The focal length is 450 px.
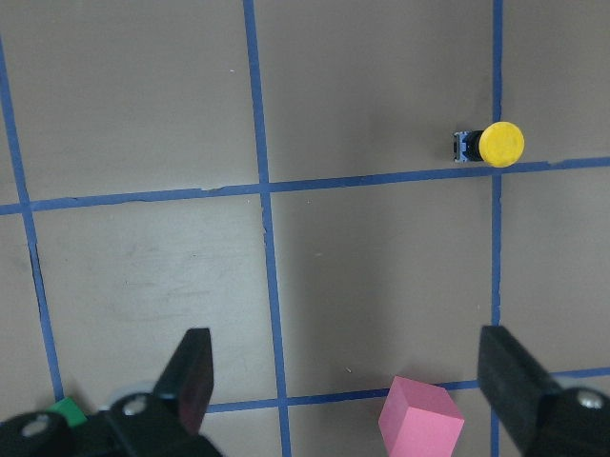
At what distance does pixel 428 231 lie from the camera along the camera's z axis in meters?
0.47

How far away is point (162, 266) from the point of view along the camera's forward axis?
0.46 meters

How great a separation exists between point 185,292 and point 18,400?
0.22m

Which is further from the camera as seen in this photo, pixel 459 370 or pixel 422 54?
pixel 459 370

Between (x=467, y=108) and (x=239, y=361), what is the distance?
1.165ft

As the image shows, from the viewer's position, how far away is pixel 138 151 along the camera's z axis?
438 mm

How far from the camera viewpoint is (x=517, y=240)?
0.47 m

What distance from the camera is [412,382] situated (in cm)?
49.0

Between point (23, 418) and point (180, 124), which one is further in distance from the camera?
point (180, 124)

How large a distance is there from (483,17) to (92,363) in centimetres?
53.3

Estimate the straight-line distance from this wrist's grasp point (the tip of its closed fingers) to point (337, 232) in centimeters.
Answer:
30.5

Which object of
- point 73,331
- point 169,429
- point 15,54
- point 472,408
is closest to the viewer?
point 169,429

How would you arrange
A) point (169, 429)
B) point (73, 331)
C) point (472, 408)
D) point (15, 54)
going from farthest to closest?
point (472, 408) > point (73, 331) > point (15, 54) > point (169, 429)

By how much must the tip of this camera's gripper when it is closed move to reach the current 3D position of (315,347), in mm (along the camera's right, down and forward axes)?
(-8, 93, 324)

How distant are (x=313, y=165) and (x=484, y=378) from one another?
332 millimetres

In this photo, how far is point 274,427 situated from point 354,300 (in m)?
0.17

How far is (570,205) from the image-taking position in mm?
469

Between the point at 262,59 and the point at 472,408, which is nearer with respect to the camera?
the point at 262,59

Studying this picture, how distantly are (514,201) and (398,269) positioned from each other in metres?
0.14

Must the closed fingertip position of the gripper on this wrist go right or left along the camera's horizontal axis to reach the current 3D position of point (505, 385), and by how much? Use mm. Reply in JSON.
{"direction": "right", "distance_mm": 42}

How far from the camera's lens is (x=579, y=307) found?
49.0 centimetres

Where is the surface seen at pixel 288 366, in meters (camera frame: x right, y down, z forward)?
(-0.027, 0.152, 0.486)

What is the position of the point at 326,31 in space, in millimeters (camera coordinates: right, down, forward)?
(13, -187, 426)

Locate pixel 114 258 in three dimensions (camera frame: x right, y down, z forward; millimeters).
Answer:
(-203, 32, 456)

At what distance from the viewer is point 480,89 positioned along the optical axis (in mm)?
443

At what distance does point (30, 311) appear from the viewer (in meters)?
0.46

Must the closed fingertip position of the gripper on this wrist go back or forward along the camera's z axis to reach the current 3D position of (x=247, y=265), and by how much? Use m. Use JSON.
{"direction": "forward", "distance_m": 0.304}
